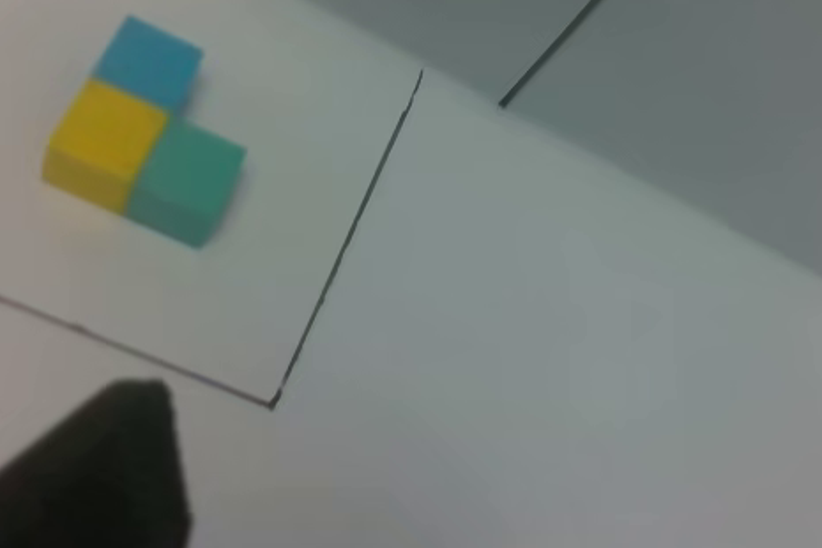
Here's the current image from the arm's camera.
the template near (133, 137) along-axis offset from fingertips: 36 cm
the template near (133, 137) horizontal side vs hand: Left
